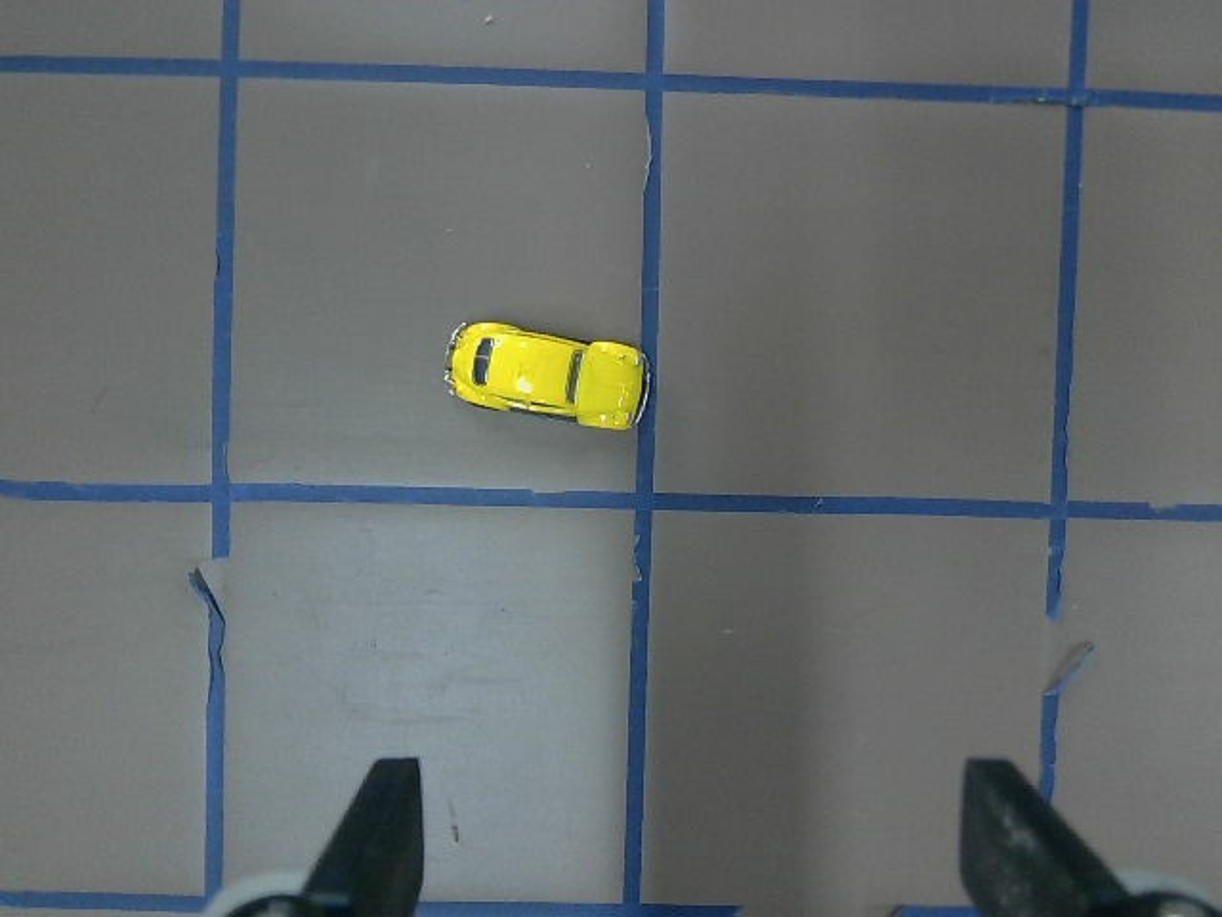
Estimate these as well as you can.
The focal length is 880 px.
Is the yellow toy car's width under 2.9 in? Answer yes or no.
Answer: yes
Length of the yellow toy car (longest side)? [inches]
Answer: 4.5
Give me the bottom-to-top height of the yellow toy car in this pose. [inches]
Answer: 1.2
